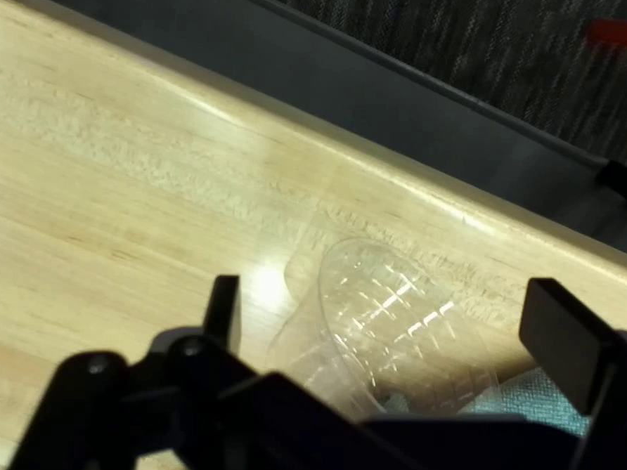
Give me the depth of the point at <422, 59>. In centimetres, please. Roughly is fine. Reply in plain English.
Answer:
The point at <422, 59> lies at roughly 114 centimetres from the camera.
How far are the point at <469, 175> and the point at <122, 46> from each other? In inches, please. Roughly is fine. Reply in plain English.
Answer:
The point at <122, 46> lies at a distance from the point at <469, 175> of about 43 inches.
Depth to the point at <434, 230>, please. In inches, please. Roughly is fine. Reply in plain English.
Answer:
The camera is separated from the point at <434, 230> by 10 inches.
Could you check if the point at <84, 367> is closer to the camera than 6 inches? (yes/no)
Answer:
Yes
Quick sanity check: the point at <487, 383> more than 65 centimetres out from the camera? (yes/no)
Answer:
No
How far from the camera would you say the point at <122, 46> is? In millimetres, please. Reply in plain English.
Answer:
The point at <122, 46> appears at a camera distance of 224 millimetres.
